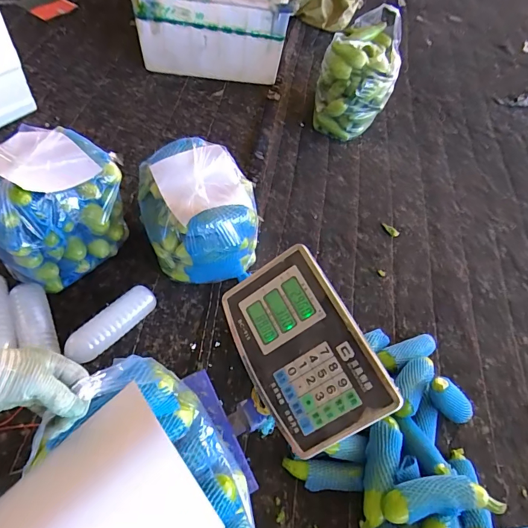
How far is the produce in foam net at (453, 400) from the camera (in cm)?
99.2
